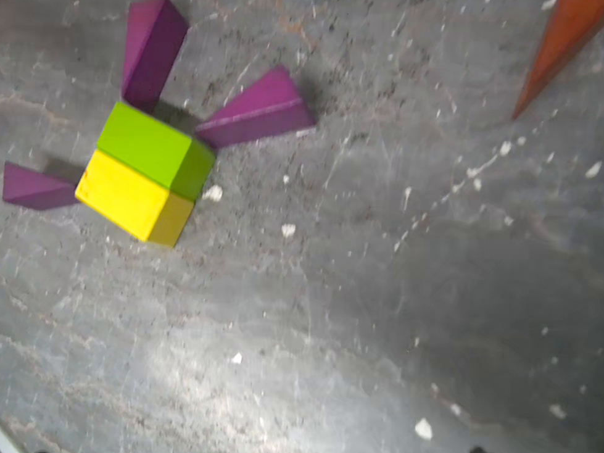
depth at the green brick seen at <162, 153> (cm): 22.9
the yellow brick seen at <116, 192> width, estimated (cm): 3.0
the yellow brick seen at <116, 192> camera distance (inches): 9.2
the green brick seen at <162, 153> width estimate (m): 0.029
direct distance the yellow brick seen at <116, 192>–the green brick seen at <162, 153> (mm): 34
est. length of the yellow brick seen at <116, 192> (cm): 6.4
